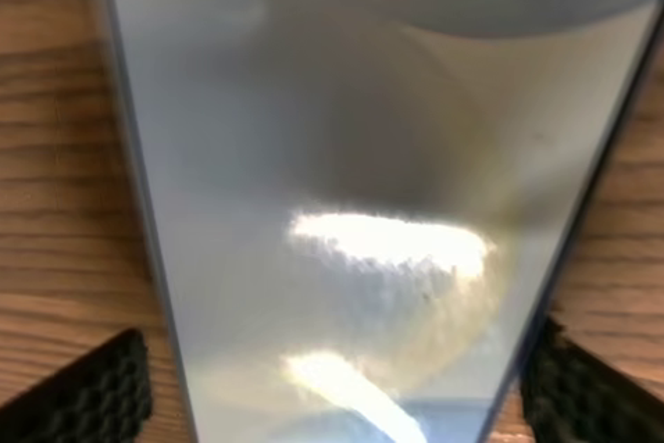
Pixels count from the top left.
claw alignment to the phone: right: 0.9 centimeters, up: 5.8 centimeters
